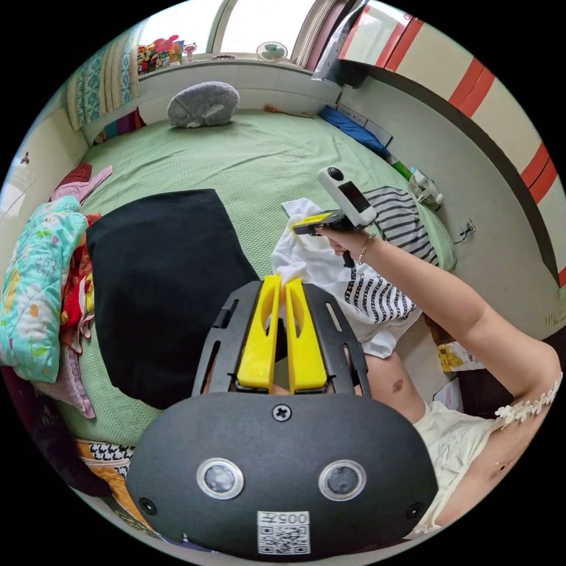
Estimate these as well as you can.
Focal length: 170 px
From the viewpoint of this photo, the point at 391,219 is 514 mm away.
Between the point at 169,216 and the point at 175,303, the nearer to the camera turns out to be the point at 175,303.
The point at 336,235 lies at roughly 271 mm from the camera.
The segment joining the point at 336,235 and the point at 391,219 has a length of 423 mm.
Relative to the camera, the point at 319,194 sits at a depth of 552 mm.
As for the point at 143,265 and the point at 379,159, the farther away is the point at 379,159.
